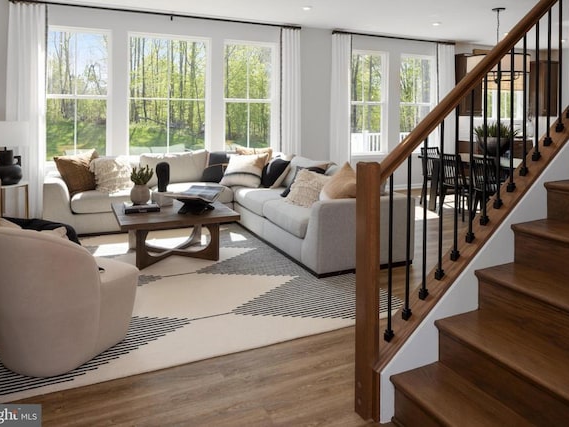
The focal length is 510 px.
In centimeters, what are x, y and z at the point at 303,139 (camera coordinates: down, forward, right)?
(-120, 832, 31)

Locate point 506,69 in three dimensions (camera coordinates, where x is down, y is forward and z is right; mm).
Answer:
(-1955, 6925, 3014)

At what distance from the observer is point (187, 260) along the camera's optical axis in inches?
189

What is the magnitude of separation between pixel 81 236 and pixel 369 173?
4559mm

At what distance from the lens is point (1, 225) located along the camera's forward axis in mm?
2550

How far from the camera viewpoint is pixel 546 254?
224cm

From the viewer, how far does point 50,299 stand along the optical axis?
2452 millimetres

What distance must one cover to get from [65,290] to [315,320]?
1.54 metres

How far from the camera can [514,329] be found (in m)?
2.09

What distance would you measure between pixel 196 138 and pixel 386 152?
3556 mm

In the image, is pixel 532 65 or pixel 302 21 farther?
pixel 532 65

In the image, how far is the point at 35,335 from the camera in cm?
249

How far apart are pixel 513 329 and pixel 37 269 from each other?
211cm

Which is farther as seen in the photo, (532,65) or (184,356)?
(532,65)

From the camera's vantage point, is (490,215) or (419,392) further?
(490,215)

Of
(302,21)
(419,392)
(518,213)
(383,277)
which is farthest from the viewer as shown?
(302,21)

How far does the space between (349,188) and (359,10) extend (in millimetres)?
3656

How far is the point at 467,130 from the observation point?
10.1 m

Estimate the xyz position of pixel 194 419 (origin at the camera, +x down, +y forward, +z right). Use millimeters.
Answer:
(890, 2225, -389)

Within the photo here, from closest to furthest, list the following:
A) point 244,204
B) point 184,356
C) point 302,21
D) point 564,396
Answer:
point 564,396 < point 184,356 < point 244,204 < point 302,21

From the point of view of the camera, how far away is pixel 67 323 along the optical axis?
8.31 ft

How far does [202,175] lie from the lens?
689 centimetres

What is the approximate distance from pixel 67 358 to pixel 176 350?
57cm
